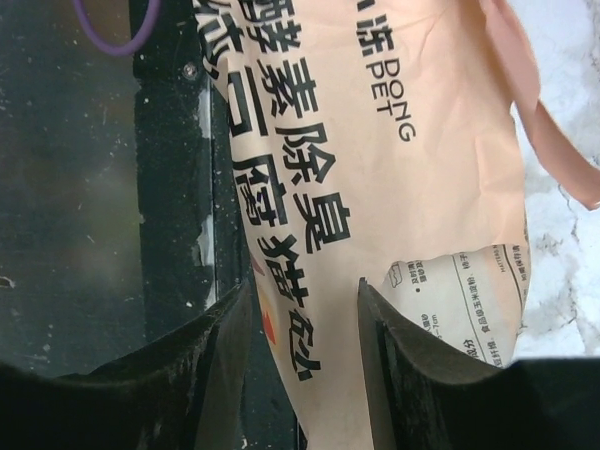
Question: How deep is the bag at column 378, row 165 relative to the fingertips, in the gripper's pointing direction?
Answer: 4.2 cm from the fingertips.

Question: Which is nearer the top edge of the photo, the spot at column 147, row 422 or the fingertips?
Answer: The fingertips are closer to the top edge than the spot at column 147, row 422.

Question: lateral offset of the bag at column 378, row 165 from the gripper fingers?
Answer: 3.0 cm to the right.

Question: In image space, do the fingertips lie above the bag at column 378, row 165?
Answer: No.

